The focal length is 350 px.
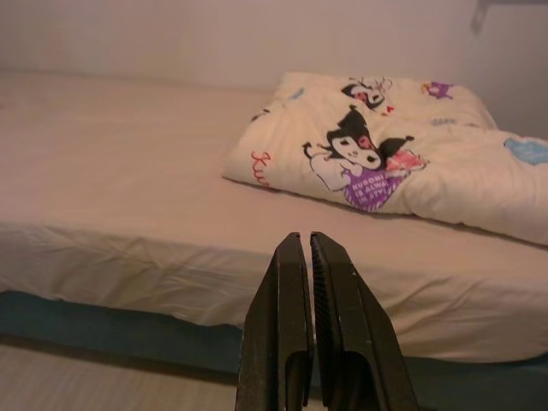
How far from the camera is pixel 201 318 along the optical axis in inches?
25.51

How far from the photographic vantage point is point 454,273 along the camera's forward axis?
53.9 centimetres

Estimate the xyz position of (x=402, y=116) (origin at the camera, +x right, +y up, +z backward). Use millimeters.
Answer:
(347, 230, -936)

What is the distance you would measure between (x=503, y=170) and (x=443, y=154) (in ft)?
0.332

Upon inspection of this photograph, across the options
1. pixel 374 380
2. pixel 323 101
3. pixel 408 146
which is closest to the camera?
pixel 374 380

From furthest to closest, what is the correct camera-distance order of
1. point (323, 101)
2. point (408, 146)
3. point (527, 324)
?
point (323, 101), point (408, 146), point (527, 324)

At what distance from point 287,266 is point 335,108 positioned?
74.6cm

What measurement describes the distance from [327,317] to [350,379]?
1.3cm

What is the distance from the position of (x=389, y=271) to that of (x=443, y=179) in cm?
19.1

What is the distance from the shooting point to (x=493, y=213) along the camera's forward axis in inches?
22.75

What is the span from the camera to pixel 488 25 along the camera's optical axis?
40.20 inches

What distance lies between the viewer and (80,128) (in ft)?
3.058

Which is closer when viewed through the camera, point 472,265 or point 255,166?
point 472,265

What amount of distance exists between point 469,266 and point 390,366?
1.859 feet

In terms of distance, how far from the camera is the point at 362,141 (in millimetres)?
695

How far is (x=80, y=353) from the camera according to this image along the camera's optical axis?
88.9 cm

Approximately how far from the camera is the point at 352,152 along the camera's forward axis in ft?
2.181

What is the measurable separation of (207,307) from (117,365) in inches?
16.44

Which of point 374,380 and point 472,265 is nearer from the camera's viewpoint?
point 374,380

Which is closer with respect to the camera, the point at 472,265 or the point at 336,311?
the point at 336,311

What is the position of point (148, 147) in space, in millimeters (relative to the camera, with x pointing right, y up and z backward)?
(-304, 132, -850)

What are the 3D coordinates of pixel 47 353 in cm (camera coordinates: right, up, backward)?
(-57.2, -38.3, -88.4)

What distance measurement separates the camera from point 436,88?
1.042 m
